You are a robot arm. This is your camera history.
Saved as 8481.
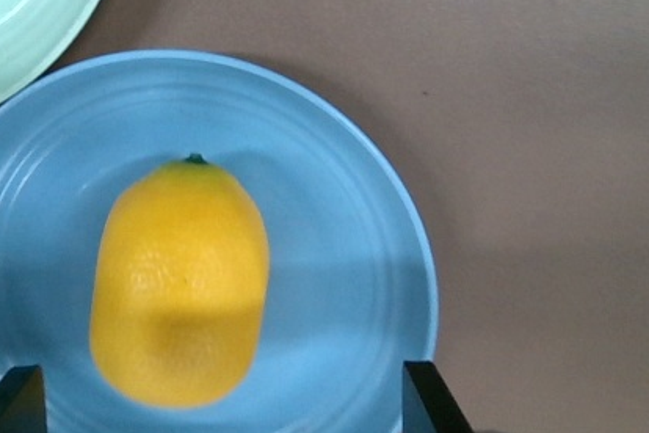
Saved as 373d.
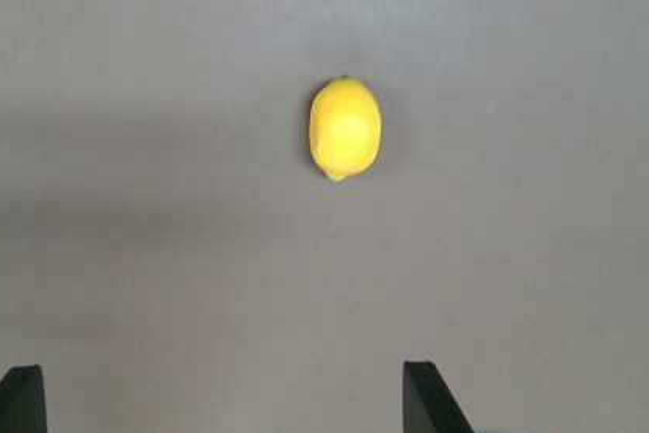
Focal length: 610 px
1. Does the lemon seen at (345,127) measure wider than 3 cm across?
yes
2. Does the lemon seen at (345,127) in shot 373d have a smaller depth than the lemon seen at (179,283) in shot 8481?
no
